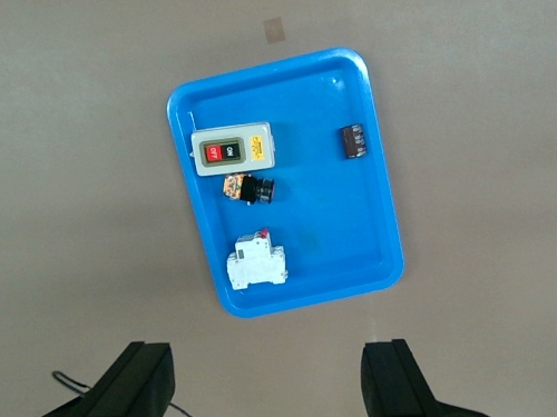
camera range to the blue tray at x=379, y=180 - 57 centimetres
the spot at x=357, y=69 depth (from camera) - 54 centimetres
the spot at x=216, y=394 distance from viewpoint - 68 centimetres
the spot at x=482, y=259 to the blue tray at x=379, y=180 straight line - 20 centimetres
